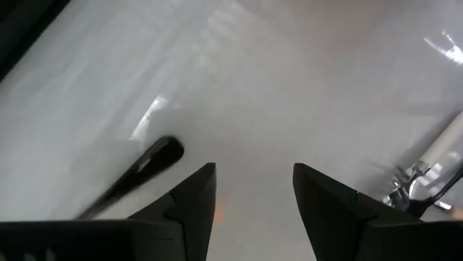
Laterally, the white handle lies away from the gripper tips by eighteen centimetres to the right.
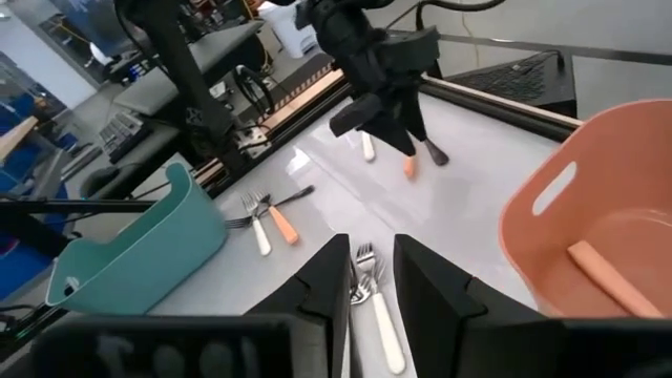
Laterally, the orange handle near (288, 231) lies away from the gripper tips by nine centimetres to the left.
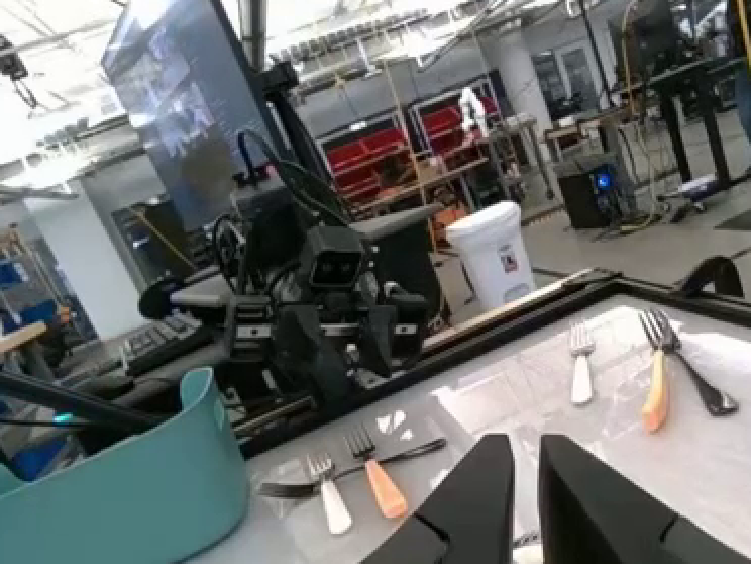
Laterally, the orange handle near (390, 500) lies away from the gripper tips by seven centimetres to the left.
